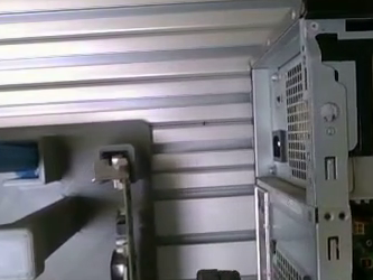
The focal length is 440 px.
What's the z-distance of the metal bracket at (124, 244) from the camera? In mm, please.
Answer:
302 mm.
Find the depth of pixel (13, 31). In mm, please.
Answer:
377 mm.
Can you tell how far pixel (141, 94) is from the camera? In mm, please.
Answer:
377 mm.
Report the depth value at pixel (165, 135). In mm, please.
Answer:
378 mm.
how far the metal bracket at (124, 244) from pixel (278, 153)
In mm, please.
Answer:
134 mm.
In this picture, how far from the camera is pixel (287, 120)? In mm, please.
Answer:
315 mm.
